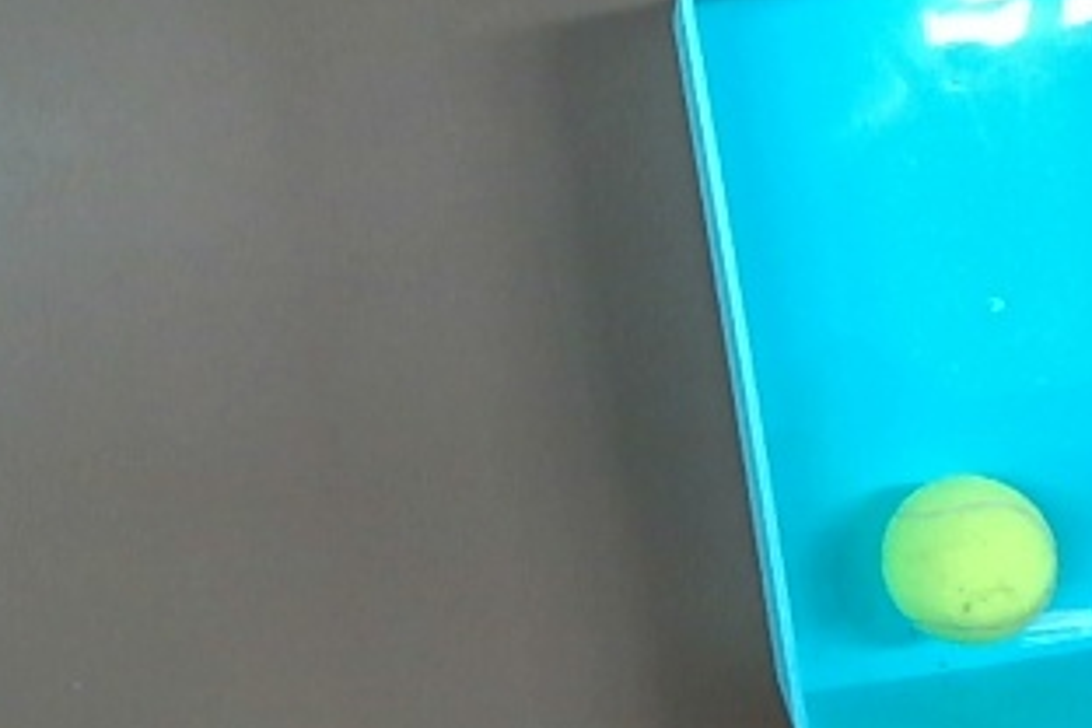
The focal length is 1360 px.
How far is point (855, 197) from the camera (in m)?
0.565
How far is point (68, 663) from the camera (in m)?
0.593
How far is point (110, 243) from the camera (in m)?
0.582
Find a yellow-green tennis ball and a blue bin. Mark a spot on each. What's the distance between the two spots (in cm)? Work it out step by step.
Yellow-green tennis ball: at (964, 544), depth ≈ 51.1 cm
Blue bin: at (1065, 159), depth ≈ 56.0 cm
Gap across the image ≈ 16.5 cm
Depth gap = 56.0 - 51.1 = 4.9 cm
Total distance = sqrt(gap across the image^2 + depth gap^2) = sqrt(16.5^2 + 4.9^2) = 17.2 cm
